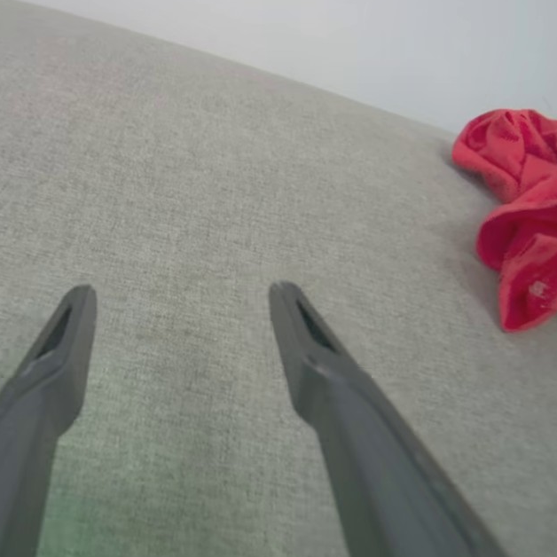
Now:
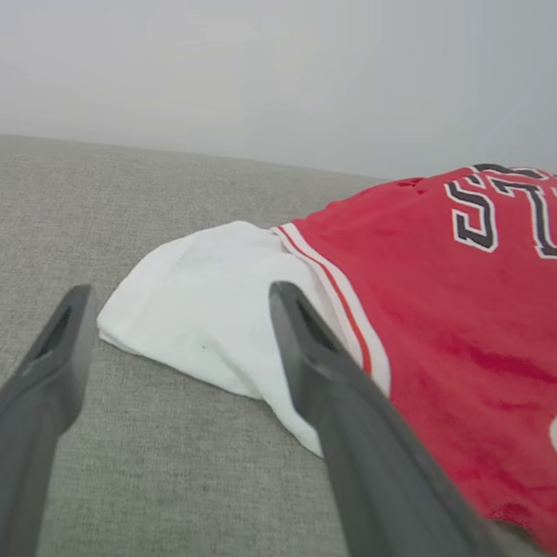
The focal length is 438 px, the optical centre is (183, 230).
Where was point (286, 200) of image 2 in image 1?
[300, 107]
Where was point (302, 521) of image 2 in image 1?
[281, 377]
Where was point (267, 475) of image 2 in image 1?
[251, 332]
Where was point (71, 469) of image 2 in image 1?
[50, 294]
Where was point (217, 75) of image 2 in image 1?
out of view
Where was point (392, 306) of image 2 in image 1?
moved
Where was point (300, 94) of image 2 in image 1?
[328, 17]
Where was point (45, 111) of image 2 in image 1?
out of view
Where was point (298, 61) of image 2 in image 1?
out of view
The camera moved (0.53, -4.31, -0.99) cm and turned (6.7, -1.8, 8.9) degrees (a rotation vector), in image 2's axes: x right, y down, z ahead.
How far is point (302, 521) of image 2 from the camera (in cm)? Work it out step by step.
In image 1: (281, 377)
Lens distortion: too large to triangulate
Depth ~ 15.8 cm
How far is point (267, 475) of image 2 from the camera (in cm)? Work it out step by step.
In image 1: (251, 332)
Lens distortion: small
Corrected for the turn = (251, 332) rotated by (-6.7, 1.8, -8.9) degrees = (287, 375)
Shift in y = 375 - 475 = -100 px
Pixels from centre = 375 - 230 = 145 px
Depth = (focal length * move down - pixels from centre * move ahead) / shift = (438 * (-4.31) - 145 * (-0.99)) / (-100) = (-1887.78 - (-143.55)) / (-100) = -1744.23 / (-100) = 17.4 cm
